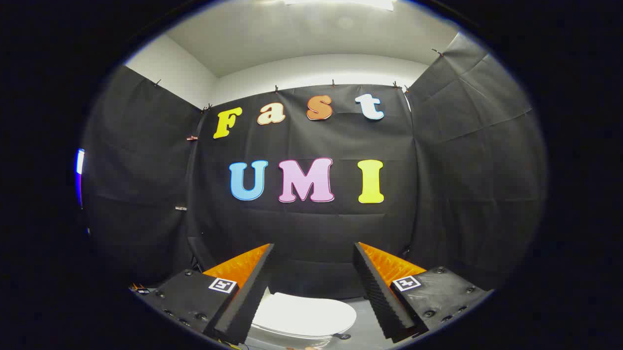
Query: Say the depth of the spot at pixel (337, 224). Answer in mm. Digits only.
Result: 885
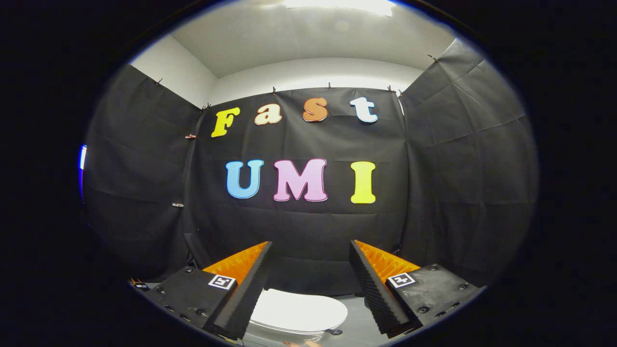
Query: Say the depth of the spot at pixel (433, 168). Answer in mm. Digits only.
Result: 719
